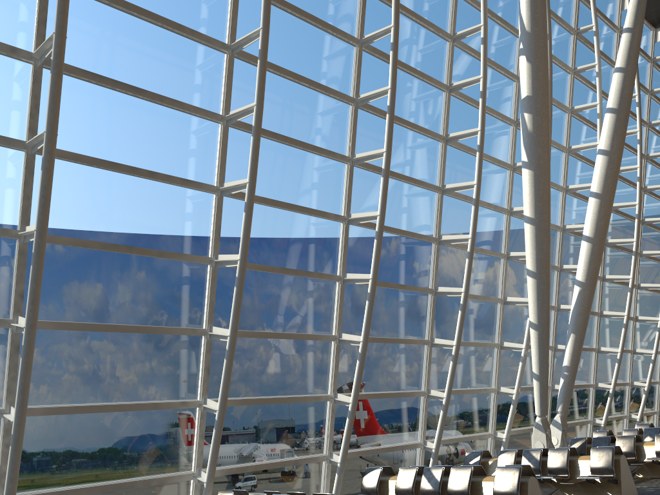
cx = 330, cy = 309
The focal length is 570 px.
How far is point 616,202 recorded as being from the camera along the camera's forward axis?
60.0 feet

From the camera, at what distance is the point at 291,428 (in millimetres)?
10070

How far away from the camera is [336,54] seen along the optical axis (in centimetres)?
1043

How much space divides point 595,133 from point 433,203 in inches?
320

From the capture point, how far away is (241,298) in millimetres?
8273

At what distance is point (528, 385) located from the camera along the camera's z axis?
15.2 meters

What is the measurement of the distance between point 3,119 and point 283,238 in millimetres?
4409

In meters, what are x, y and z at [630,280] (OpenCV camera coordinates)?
(9.00, -0.87, 17.01)

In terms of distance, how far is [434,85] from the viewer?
12217 millimetres

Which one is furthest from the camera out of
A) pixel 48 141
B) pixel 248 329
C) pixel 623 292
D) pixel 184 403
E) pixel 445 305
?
pixel 623 292

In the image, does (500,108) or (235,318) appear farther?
(500,108)

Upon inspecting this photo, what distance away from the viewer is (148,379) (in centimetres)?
833

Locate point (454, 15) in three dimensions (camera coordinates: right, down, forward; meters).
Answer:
(2.74, -6.44, 12.48)

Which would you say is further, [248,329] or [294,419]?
[294,419]

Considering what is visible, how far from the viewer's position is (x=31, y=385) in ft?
24.0

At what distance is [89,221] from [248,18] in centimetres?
428

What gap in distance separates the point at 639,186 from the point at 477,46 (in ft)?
24.2

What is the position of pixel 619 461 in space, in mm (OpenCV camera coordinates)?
(4983, 2625, 9774)

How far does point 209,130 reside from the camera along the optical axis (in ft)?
28.9

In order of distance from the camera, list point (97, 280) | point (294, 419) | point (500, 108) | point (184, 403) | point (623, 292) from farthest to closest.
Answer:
point (623, 292) → point (500, 108) → point (294, 419) → point (184, 403) → point (97, 280)

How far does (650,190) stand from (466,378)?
1124cm

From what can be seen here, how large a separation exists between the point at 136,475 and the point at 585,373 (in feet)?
45.9

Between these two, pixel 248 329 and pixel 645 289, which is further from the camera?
pixel 645 289
